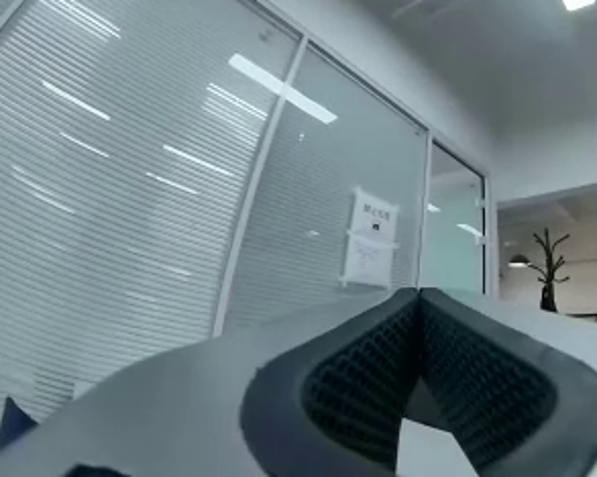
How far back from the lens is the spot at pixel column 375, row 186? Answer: 1.61 m.
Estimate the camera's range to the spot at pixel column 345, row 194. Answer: 1.49 m.
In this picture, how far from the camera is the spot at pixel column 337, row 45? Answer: 1.49 m.
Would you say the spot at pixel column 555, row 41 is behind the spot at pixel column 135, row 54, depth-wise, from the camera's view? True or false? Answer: True.
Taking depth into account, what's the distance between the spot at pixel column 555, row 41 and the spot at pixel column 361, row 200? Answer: 2.49 m.
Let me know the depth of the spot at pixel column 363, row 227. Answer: 1.53 m.
